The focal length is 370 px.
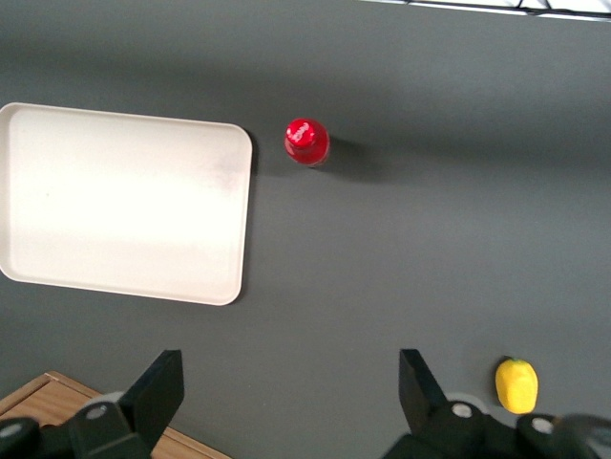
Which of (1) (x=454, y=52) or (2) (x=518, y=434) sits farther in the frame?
(1) (x=454, y=52)

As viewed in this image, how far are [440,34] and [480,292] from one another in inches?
14.55

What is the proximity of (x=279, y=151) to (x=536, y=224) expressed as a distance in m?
0.386

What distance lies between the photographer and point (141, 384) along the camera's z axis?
0.370 feet

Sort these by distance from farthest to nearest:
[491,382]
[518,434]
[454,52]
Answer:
[491,382] > [454,52] > [518,434]

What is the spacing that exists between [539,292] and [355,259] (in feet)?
0.911

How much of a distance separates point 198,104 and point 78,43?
0.192 metres

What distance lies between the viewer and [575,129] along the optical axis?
50.9cm

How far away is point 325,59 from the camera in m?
0.510

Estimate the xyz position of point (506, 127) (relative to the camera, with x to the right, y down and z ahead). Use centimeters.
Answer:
(27.5, -14.3, 51.2)

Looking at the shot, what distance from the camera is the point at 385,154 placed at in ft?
1.719

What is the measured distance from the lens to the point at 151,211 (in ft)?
1.802

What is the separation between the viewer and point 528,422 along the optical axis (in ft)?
0.297

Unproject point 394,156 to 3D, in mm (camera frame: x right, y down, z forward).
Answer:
(121, -105, 524)

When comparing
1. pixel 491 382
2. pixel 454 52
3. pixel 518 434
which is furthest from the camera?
pixel 491 382

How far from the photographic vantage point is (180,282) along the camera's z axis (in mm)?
560

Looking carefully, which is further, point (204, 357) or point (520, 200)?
point (204, 357)

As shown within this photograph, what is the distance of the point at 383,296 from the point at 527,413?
0.287m

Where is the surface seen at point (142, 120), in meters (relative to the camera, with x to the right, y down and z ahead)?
(-0.243, -0.158, 0.532)

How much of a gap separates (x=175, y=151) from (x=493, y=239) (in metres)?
0.481

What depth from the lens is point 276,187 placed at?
0.537 metres

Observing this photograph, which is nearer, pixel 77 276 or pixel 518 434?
pixel 518 434

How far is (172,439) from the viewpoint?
56.7 cm
